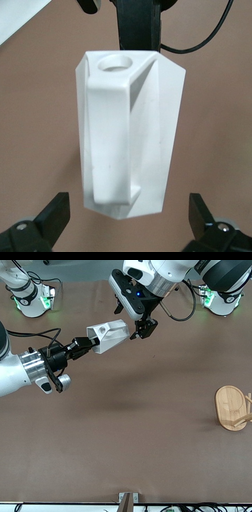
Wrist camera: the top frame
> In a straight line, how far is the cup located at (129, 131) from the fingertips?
about 0.06 m
